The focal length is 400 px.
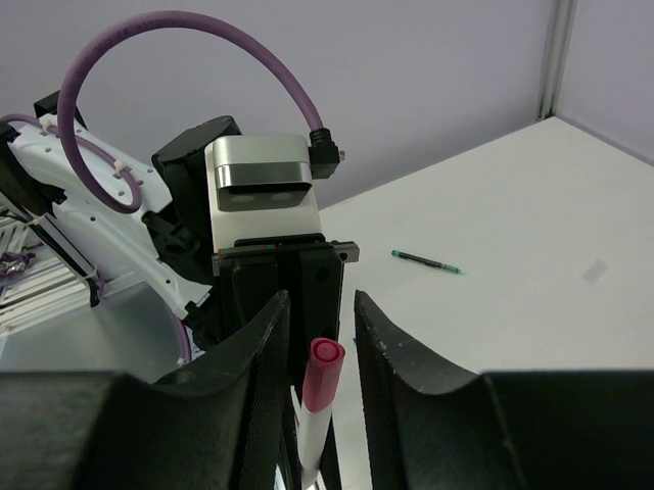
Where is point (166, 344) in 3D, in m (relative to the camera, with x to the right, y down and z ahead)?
(-0.253, 0.156, 0.634)

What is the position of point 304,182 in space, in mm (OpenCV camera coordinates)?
(-9, -28, 174)

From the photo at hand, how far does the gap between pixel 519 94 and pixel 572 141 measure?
16.0 centimetres

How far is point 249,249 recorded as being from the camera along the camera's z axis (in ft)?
0.650

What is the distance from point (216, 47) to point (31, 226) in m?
0.408

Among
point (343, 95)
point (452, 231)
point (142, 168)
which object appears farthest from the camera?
point (343, 95)

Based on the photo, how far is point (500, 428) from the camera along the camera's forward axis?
33 mm

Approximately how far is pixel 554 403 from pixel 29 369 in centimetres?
82.2

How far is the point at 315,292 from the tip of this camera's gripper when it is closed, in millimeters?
50

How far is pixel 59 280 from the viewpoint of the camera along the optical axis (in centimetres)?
80.2

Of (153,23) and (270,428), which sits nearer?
(270,428)

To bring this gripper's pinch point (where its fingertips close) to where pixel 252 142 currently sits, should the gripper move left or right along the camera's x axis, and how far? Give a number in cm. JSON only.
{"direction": "left", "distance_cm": 2.9}

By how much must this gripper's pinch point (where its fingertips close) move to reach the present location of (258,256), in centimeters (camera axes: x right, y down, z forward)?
(-3.1, -1.6, 4.6)

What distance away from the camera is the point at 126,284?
0.752m

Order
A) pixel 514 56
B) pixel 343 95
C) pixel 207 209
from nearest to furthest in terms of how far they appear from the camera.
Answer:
pixel 207 209 < pixel 343 95 < pixel 514 56

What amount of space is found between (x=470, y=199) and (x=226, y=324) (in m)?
0.603

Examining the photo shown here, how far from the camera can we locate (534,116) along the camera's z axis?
2.990 ft

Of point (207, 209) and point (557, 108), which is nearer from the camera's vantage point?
point (207, 209)

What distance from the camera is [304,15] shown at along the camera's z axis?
0.619 m

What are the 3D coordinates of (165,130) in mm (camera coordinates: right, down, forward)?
(-262, -190, 652)

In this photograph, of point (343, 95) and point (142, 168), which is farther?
point (343, 95)

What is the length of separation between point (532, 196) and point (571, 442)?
0.750 metres

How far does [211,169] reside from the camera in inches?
7.51

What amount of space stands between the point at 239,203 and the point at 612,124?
0.844m

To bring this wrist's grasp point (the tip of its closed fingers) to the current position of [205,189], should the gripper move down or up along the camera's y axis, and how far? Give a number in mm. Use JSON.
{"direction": "up", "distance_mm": 56}

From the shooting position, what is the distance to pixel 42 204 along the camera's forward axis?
43.2 centimetres

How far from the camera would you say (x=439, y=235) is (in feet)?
2.209
